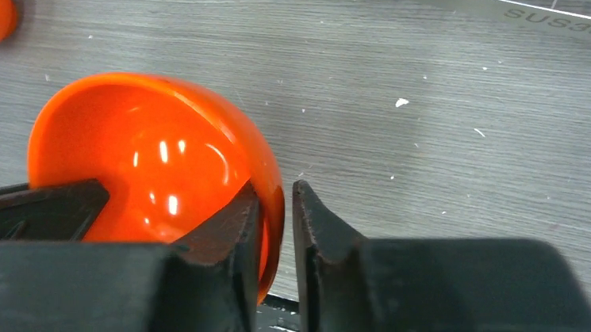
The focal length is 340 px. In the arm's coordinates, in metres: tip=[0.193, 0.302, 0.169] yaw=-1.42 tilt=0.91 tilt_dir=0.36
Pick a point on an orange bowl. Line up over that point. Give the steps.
Orange bowl: at (136, 130)
Where the gripper would land: (326, 168)
Error right in the image ≈ -0.067 m
Error up in the image ≈ 0.025 m
Image right, in the arm's axes = (cos(yaw), sin(yaw)) = (cos(-1.42), sin(-1.42)) = (0.150, -0.989)
Image up, in the arm's axes = (-sin(yaw), cos(yaw)) = (0.989, 0.150)
Move = error right × image right + error up × image up = -0.067 × (0.150, -0.989) + 0.025 × (0.989, 0.150) = (0.015, 0.070) m
Target = tip + move = (0.193, 0.302) + (0.015, 0.070) = (0.208, 0.372) m
Length of the move = √(0.015² + 0.070²) = 0.072 m
Already lined up (within 0.02 m)? 0.072 ≥ 0.02, so no
